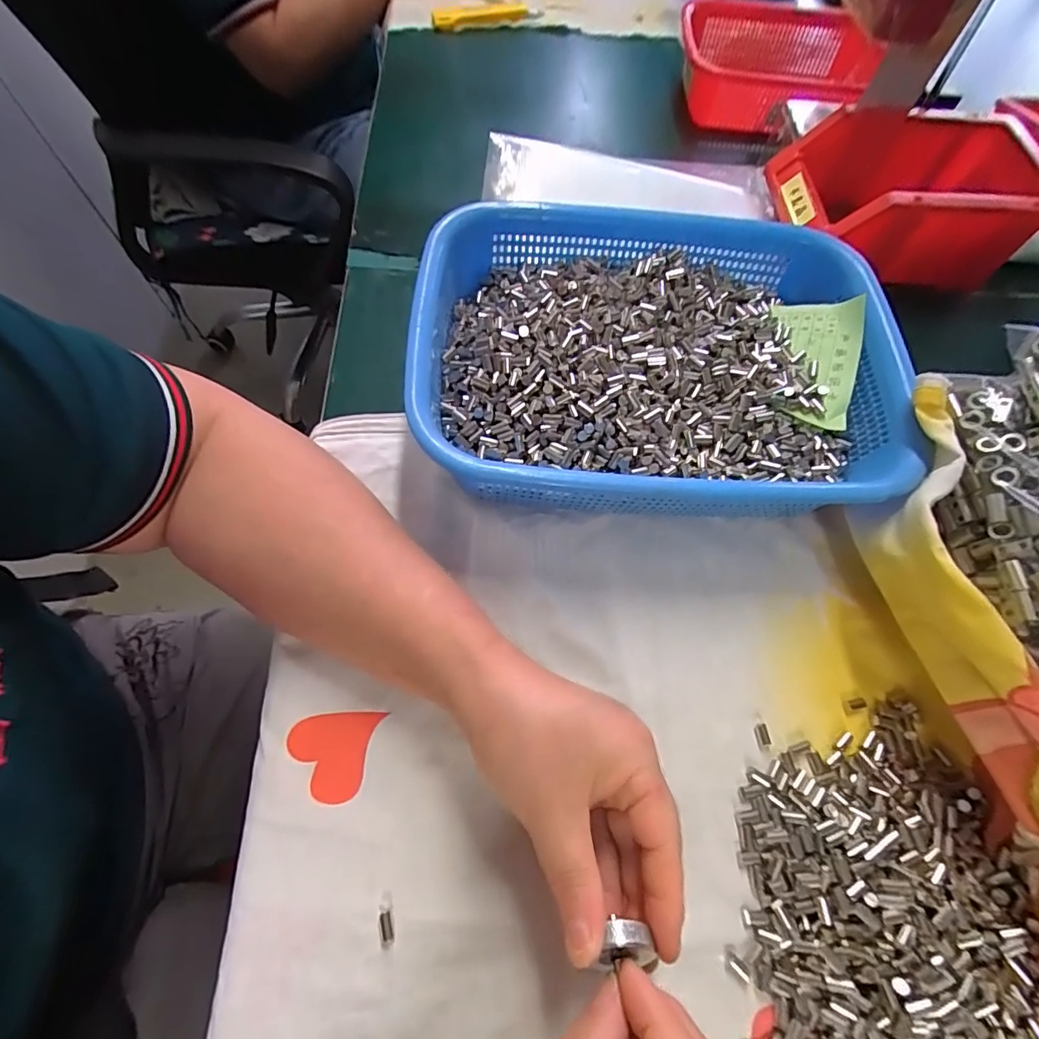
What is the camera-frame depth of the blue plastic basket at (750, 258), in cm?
32.1
